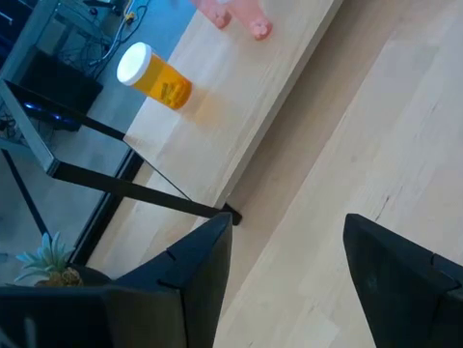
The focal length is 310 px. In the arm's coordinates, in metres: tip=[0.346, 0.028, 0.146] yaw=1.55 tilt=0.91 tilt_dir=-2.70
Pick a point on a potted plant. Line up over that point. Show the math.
Potted plant: pixel (46, 264)
Going straight down, the gripper lands at: (379, 278)
Offset right in the image ≈ -0.338 m
Offset up in the image ≈ 0.030 m
Image right, in the arm's axes = (cos(yaw), sin(yaw)) = (cos(1.55), sin(1.55)) = (0.021, 1.000)
Image up, in the arm's axes = (-sin(yaw), cos(yaw)) = (-1.000, 0.021)
Move = offset right × image right + offset up × image up = -0.338 × (0.021, 1.000) + 0.030 × (-1.000, 0.021) = (-0.037, -0.337) m
New position = tip + move = (0.346, 0.028) + (-0.037, -0.337) = (0.309, -0.309) m
Distance to move = √((-0.037)² + (-0.337)²) = 0.339 m
Lined up before the move (within 0.02 m)? 0.339 ≥ 0.02, so no
